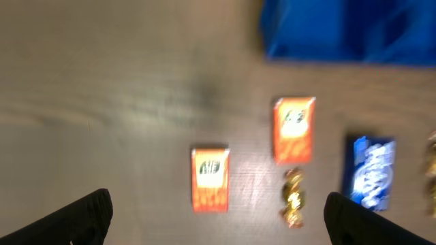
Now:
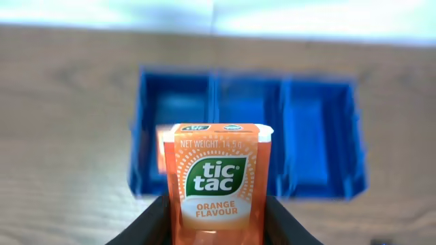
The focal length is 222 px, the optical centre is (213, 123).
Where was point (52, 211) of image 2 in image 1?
[130, 88]
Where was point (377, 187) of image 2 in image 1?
out of view
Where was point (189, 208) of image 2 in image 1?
moved
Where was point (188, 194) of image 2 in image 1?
moved
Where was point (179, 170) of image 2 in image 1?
moved
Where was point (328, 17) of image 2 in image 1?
out of view
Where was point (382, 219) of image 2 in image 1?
out of view
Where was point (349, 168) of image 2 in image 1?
out of view
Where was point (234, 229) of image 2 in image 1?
moved
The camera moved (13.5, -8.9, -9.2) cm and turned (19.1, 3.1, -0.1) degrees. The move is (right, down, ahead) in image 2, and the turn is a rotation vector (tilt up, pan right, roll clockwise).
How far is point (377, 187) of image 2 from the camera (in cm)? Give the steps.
Same point in image 1: out of view, so can't triangulate
Depth ≈ 36.7 cm
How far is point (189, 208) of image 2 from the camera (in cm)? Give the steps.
Same point in image 1: it moved, so can't triangulate
Depth ≈ 7.7 cm
